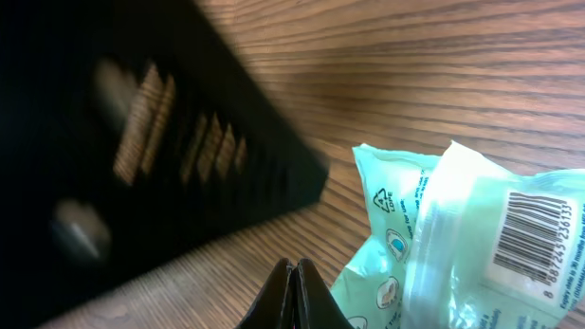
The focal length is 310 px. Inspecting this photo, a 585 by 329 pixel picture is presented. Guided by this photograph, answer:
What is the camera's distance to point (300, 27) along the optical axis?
20.4cm

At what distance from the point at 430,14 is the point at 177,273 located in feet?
0.701

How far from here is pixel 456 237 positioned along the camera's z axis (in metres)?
0.089

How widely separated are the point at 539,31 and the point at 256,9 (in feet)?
0.605

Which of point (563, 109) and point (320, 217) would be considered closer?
point (563, 109)

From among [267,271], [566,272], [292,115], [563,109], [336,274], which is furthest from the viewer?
[292,115]

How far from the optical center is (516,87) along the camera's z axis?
123mm

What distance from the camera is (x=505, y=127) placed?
12.2 cm

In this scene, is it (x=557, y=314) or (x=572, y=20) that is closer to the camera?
(x=557, y=314)

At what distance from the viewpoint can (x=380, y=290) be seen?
4.70 inches

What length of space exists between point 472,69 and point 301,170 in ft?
0.328

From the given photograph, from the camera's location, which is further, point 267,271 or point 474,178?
point 267,271

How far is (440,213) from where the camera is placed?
9.2 cm

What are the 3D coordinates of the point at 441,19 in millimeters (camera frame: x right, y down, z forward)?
(73, -72, 150)

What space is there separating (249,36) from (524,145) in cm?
19.0

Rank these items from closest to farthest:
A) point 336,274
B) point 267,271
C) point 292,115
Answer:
point 336,274 → point 267,271 → point 292,115

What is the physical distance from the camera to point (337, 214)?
152 mm

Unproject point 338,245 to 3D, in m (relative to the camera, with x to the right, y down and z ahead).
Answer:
(0.022, 0.038, 0.147)

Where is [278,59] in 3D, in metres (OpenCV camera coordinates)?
(-0.010, -0.071, 0.207)

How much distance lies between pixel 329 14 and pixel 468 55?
0.298ft

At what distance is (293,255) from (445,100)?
104mm

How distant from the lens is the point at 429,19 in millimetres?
153

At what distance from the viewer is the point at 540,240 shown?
0.257ft
